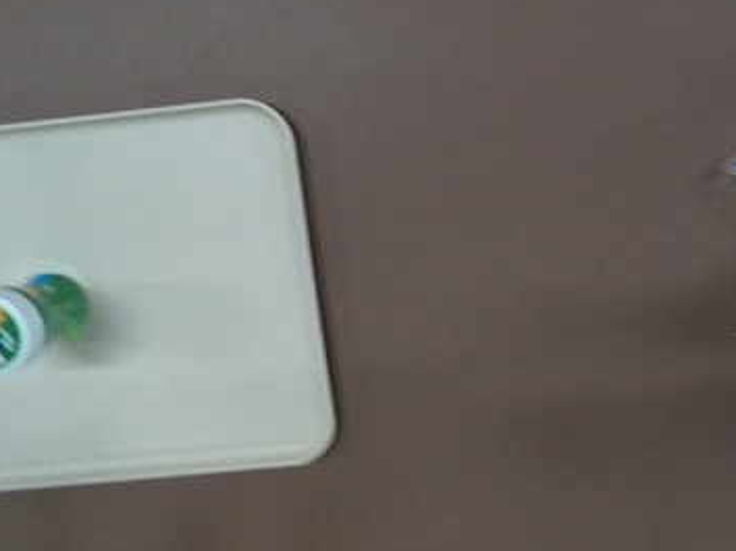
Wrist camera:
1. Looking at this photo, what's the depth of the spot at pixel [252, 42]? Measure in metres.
The spot at pixel [252, 42] sits about 0.562 metres away.
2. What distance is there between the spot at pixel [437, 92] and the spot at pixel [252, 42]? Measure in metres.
Straight line: 0.130 metres.
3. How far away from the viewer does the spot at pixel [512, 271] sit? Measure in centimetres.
Close to 56.6 centimetres.
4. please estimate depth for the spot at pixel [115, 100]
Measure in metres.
It's roughly 0.583 metres from the lens.
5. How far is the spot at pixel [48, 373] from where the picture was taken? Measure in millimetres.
About 627 millimetres from the camera.
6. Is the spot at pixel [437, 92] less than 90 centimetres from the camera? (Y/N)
Y
